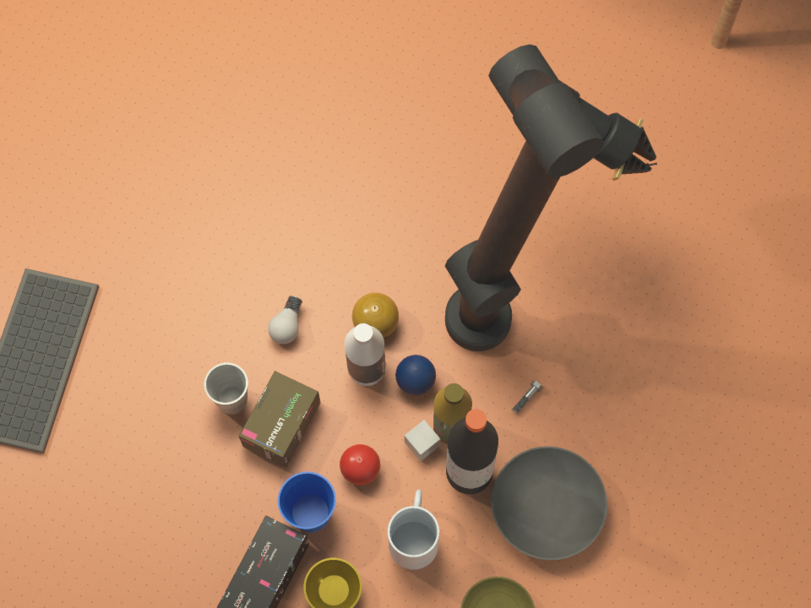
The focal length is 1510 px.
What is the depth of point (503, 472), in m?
2.416
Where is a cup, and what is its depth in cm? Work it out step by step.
Position in the image: (227, 388)
Edges: (225, 363), (225, 412)
Apparent span = 412 − 363 = 49 px
Actual span ≈ 7.9 cm
Distance from the camera = focal length × actual span / apparent span = 1510 × 7.9 / 49 = 243.4 cm
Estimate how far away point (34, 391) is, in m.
2.490
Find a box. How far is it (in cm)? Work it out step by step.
Position in the image: (280, 419)
Edges: (260, 454), (299, 382)
Apparent span = √((299 − 260)² + (454 − 382)²) = 82 px
Actual span ≈ 13.1 cm
Distance from the camera = focal length × actual span / apparent span = 1510 × 13.1 / 82 = 241.2 cm
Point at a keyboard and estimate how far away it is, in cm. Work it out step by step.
Position in the image: (40, 355)
Edges: (6, 444), (61, 276)
Apparent span = √((61 − 6)² + (444 − 276)²) = 177 px
Actual span ≈ 30.0 cm
Distance from the camera = focal length × actual span / apparent span = 1510 × 30.0 / 177 = 255.9 cm
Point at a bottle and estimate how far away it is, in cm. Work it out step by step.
Position in the image: (450, 409)
Edges: (434, 401), (459, 419)
Apparent span = √((459 − 434)² + (419 − 401)²) = 31 px
Actual span ≈ 4.7 cm
Distance from the camera = focal length × actual span / apparent span = 1510 × 4.7 / 31 = 228.9 cm
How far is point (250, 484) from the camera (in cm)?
244.9
